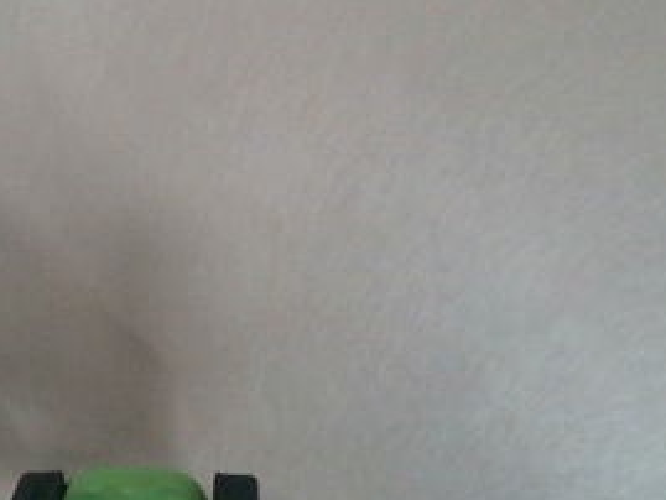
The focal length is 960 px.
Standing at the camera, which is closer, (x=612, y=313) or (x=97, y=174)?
(x=97, y=174)

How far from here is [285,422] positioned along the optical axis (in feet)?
0.601

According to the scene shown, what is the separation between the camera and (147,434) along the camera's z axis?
178 mm

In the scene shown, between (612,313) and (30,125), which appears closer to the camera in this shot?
(30,125)

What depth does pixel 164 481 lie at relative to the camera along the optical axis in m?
0.148

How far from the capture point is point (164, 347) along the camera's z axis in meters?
0.176

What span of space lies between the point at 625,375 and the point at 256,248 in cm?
7.6

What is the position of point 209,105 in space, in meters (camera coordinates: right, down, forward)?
(-0.022, -0.026, 0.168)

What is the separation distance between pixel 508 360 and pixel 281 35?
7.5 centimetres

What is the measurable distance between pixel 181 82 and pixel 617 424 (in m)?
0.107

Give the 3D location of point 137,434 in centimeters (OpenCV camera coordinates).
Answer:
(-3.7, 3.4, 17.8)

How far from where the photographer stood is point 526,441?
194mm

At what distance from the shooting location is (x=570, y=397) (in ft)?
0.634

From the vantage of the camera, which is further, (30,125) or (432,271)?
(432,271)

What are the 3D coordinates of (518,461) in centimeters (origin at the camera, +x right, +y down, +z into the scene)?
(3.5, 4.1, 19.4)

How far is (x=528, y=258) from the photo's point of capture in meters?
0.186

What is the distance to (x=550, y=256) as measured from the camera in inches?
7.35

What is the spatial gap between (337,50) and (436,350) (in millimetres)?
59

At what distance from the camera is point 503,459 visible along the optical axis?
19.3 cm

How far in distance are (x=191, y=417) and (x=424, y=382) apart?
0.044 m

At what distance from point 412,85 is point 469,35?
13 mm
